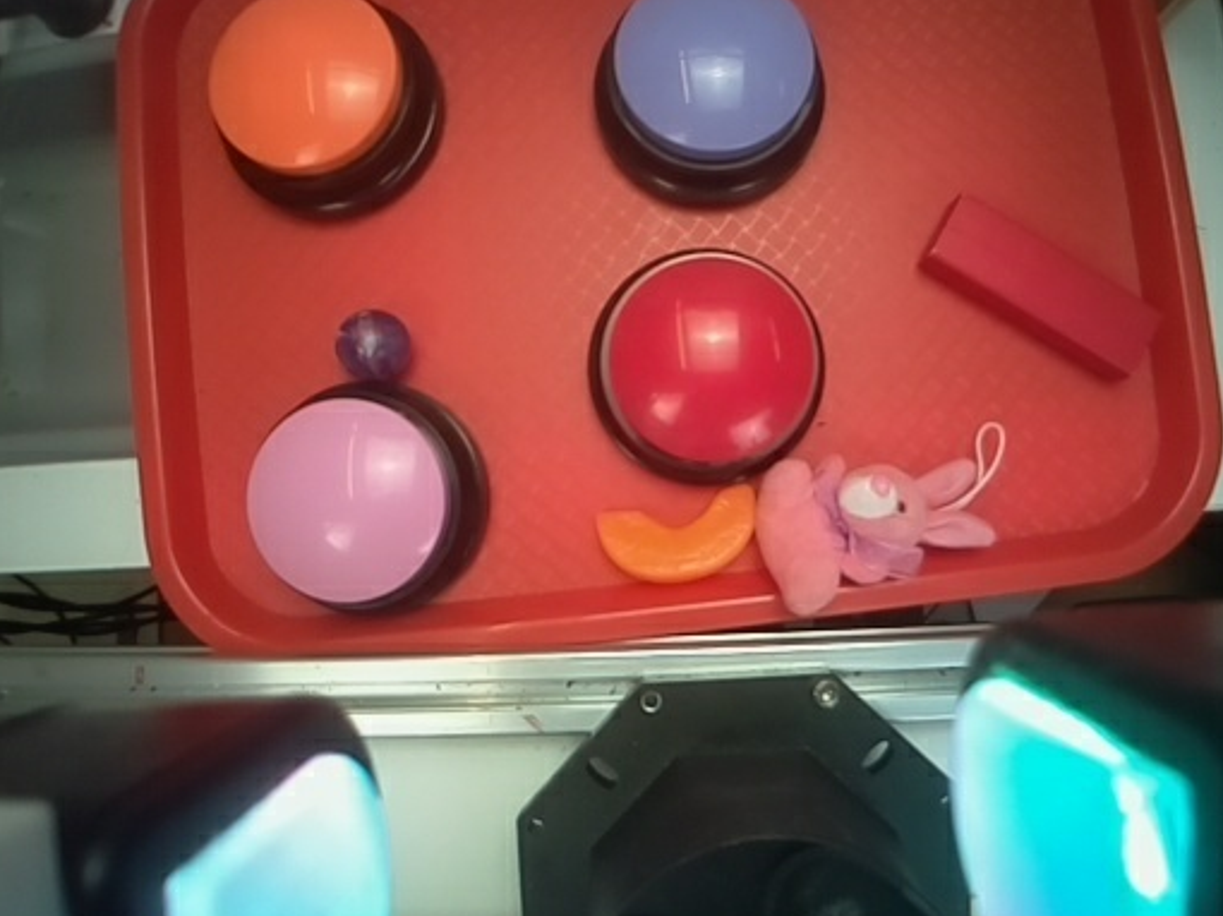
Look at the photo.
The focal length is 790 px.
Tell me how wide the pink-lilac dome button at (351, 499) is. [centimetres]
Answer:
7.9 cm
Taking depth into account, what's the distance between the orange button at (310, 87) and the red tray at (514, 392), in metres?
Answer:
0.125 m
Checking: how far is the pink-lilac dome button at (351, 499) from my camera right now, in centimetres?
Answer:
26.1 cm
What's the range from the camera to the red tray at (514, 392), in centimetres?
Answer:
29.7 cm
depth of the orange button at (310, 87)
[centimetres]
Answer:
26.1 cm
